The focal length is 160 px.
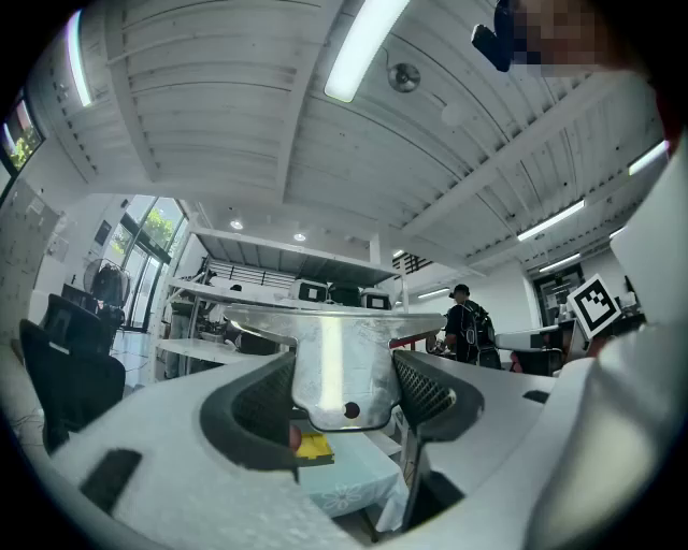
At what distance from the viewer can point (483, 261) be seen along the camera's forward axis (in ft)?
10.001

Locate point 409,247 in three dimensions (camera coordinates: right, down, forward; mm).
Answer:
(1151, -450, 2703)

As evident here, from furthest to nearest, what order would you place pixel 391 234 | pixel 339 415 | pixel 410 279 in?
1. pixel 410 279
2. pixel 391 234
3. pixel 339 415

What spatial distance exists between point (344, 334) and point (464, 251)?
4.094m

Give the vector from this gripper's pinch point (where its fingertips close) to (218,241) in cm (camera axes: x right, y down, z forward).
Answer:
(-104.3, -32.1, 103.1)

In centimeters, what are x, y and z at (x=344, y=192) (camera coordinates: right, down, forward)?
(1.6, -105.9, 199.9)

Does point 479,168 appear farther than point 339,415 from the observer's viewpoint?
Yes

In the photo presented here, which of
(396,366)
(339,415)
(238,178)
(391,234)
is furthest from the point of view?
(391,234)

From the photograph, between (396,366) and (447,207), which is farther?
(447,207)

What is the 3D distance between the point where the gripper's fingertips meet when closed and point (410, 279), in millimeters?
5337

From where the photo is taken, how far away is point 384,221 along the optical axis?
2.495 meters

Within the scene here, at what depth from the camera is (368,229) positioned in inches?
95.14

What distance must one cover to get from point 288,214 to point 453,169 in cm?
210.6

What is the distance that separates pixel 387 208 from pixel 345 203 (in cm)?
61.6

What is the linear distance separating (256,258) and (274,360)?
1.602m

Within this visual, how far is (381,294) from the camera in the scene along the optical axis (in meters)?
1.574

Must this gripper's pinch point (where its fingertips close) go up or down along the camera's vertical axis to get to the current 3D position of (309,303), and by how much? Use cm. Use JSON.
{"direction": "down", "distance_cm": 16.5}

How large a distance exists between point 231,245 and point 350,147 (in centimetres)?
148.8

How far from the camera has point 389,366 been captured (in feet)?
0.269

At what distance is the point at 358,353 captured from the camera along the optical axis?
0.085 m

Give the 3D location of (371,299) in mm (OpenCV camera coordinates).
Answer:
(270, 250, 1527)

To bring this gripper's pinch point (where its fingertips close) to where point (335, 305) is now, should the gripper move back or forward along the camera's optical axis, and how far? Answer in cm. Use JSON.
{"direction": "forward", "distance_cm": 110.5}

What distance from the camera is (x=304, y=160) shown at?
155.7 cm

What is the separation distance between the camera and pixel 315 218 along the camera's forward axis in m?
2.114

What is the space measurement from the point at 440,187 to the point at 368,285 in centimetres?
158.9

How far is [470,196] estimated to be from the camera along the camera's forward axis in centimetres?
158.9

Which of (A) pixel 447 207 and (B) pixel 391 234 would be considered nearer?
(A) pixel 447 207
